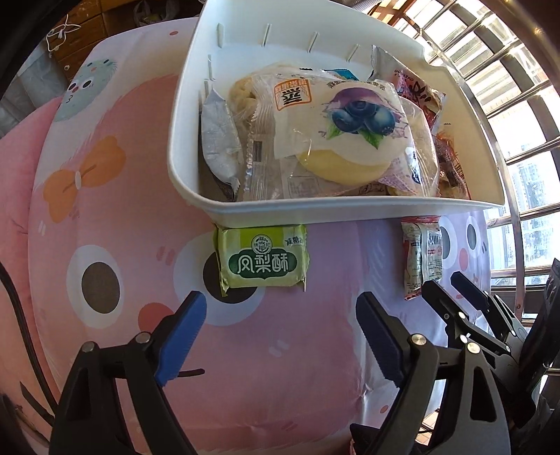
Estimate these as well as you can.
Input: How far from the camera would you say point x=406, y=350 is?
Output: 0.061 m, roughly.
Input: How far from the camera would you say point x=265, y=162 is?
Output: 0.103 m, roughly.
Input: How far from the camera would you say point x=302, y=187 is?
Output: 0.102 m, roughly.
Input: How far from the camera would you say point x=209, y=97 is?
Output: 0.112 m, roughly.
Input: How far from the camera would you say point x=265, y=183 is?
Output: 0.105 m, roughly.
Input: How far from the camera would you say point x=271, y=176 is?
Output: 0.104 m, roughly.
